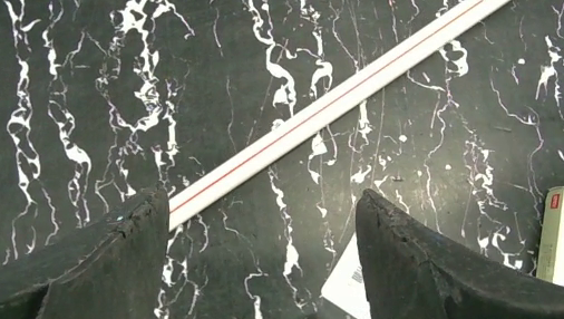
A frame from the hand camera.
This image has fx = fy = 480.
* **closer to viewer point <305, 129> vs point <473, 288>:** Point <473, 288>.
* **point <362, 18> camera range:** 18.9 in.
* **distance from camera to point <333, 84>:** 18.5 in.
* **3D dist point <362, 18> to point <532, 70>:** 6.6 in.
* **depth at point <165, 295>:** 17.9 in.
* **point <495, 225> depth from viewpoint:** 17.3 in.
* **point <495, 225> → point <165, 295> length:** 12.2 in.
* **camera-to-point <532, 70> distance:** 18.0 in.
